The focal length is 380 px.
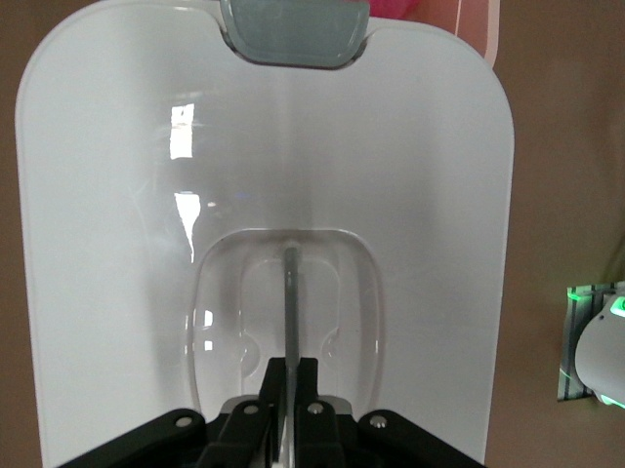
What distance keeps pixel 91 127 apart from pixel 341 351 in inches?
6.44

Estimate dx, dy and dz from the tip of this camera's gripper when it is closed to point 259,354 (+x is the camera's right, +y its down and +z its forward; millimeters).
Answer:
(-19, -2, 32)

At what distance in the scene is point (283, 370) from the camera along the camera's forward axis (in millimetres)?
148

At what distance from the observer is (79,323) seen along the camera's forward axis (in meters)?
0.174

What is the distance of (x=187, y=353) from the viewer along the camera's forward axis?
0.192 meters

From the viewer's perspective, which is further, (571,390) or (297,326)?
(571,390)

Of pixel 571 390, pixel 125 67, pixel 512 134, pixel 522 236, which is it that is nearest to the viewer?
pixel 125 67

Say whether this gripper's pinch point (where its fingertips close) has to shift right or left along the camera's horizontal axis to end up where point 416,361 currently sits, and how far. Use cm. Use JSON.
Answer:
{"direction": "right", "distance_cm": 6.6}

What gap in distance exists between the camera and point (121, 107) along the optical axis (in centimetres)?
16.9

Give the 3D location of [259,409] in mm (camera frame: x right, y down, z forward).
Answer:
(-17, 53, 117)

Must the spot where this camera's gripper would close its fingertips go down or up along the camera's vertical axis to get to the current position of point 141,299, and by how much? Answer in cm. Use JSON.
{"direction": "up", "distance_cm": 3.2}

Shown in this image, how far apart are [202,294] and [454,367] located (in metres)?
0.143

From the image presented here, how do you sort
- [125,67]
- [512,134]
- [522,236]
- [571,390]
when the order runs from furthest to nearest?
[571,390]
[522,236]
[512,134]
[125,67]

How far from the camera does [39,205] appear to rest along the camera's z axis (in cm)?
16.3

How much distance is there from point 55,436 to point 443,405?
19.4cm

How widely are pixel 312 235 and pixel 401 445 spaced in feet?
0.376

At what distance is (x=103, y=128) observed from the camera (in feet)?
0.554

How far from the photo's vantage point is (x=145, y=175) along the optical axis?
178mm

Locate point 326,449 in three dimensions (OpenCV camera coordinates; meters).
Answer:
(0.003, 0.051, 0.091)

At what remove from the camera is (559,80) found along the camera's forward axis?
507 mm

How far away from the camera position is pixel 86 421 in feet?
0.577

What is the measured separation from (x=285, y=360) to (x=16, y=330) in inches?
15.75

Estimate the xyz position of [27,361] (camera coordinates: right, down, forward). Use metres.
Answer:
(-0.318, 0.136, 0.414)

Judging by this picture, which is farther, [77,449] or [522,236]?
[522,236]

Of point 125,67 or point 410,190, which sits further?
point 410,190

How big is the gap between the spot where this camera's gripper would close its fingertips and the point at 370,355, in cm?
6.0

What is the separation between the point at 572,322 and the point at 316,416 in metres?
0.635
